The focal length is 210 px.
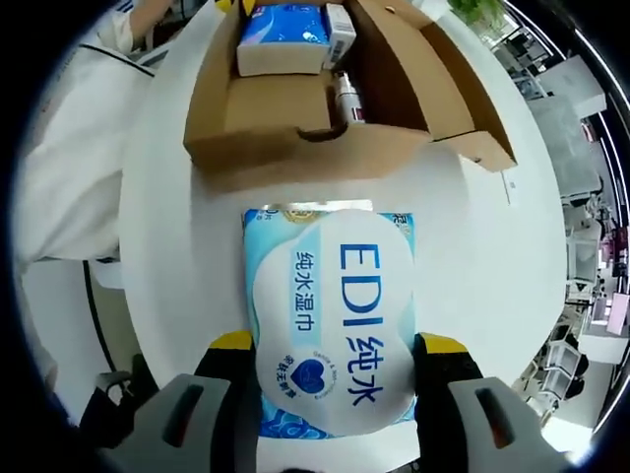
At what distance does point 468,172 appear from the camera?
244 millimetres

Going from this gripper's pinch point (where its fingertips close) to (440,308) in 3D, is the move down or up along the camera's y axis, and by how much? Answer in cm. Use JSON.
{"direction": "down", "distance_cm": 2.6}

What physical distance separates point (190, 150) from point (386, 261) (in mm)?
116

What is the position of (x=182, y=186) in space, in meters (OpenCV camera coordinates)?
(-0.144, -0.052, 0.157)

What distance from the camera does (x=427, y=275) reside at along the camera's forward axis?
0.211 metres

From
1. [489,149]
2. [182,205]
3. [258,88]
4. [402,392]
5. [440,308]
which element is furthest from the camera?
[440,308]

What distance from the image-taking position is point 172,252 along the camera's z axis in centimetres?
15.1

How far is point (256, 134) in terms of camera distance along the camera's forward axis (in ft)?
0.301

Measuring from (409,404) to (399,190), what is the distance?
19.4 cm

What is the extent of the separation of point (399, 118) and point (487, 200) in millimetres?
222

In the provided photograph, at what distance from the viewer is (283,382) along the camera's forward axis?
67 millimetres

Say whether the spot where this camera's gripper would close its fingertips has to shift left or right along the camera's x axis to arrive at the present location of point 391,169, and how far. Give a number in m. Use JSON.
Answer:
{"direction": "right", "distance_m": 0.042}

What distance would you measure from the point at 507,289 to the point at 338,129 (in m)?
0.366

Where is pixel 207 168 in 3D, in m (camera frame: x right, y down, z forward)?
(-0.083, -0.047, 0.114)

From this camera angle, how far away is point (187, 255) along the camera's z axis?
15.5 centimetres

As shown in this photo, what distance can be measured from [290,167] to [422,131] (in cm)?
9.5

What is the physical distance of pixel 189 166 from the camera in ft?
0.523

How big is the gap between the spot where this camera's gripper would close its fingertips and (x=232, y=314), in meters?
0.106

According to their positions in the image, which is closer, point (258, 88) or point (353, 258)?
point (353, 258)

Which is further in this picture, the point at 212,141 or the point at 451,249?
the point at 451,249

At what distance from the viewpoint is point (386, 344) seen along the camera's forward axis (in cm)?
7.5

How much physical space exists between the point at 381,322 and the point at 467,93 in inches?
12.10

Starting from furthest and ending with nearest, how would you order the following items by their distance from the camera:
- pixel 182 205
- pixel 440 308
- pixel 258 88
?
pixel 440 308 → pixel 258 88 → pixel 182 205

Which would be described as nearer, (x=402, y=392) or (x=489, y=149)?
(x=402, y=392)

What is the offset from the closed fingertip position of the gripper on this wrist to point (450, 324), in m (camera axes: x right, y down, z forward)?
(0.138, 0.051, 0.089)

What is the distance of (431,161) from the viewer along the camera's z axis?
0.741ft

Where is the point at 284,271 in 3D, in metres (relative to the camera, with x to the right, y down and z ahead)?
(-0.018, 0.012, 0.078)
